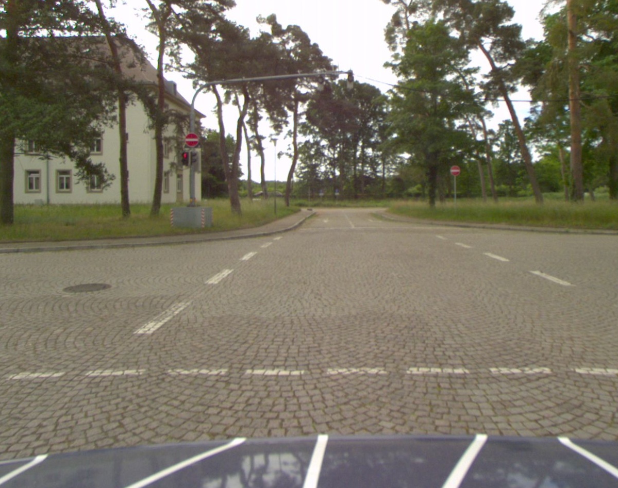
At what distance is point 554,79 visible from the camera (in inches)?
937

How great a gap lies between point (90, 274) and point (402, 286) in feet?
21.7

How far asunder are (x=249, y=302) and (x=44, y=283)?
4608mm

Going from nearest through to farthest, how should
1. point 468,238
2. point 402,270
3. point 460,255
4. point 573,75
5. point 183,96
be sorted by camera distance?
point 402,270, point 460,255, point 468,238, point 573,75, point 183,96

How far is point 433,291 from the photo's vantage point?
26.9 ft

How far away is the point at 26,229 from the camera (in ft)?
61.1

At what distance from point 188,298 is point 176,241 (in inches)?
397

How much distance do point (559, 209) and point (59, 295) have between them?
22.9 m

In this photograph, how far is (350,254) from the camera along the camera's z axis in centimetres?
1325

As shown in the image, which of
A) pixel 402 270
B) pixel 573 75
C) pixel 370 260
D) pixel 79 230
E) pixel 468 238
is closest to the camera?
pixel 402 270

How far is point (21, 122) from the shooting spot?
14.8 metres

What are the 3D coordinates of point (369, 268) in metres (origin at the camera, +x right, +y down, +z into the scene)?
(1.41, 0.53, 10.79)

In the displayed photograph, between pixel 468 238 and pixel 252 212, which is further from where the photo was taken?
pixel 252 212

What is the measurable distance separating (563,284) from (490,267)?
7.12 ft

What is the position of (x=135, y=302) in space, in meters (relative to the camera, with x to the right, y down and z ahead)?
(-2.72, 0.90, 7.66)

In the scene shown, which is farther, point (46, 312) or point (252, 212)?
point (252, 212)

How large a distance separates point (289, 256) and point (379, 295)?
16.8 ft

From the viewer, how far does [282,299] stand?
25.3 feet

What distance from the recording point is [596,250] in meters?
14.1

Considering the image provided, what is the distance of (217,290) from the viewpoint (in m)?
8.44

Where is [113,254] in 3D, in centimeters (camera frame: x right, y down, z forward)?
(-580, 26, 1431)

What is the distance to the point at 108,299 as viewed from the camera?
795 cm
